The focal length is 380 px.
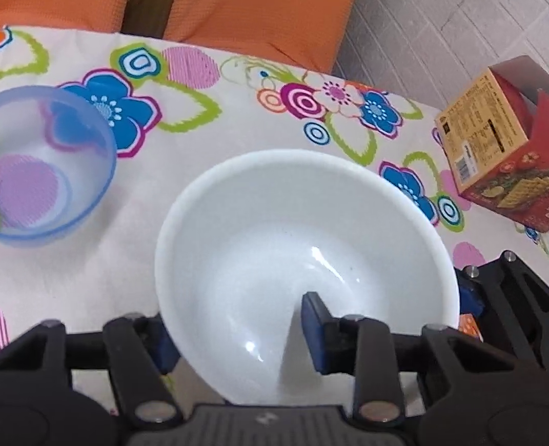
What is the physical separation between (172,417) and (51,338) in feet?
0.140

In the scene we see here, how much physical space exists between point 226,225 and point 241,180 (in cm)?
2.0

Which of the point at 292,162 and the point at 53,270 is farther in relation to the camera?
the point at 53,270

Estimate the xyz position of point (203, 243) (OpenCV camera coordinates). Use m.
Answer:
(-0.028, 0.008, 0.149)

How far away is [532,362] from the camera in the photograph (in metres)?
0.122

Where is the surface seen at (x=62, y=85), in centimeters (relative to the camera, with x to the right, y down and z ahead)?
(-16.1, -10.3, 24.5)

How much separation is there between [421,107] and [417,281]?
384mm

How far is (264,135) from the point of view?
31.3 cm

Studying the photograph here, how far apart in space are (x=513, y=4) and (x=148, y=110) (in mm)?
673

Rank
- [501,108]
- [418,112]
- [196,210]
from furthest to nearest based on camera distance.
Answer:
[418,112], [501,108], [196,210]

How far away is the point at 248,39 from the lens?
0.741 m

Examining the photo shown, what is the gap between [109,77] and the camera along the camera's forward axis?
0.269m

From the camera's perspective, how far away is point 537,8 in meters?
0.476

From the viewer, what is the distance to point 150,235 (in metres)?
0.229

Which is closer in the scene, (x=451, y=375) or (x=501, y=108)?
(x=451, y=375)

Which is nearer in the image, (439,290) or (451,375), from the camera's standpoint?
(451,375)

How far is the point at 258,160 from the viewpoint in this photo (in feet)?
0.501

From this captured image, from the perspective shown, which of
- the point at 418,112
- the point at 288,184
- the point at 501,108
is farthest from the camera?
the point at 418,112

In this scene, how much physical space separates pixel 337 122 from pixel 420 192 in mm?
112

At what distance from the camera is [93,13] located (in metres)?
0.554

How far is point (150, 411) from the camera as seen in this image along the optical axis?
6.0 centimetres

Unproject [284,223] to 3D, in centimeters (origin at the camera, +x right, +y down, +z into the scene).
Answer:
(0.4, 0.0, 16.8)

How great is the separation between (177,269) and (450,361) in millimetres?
95
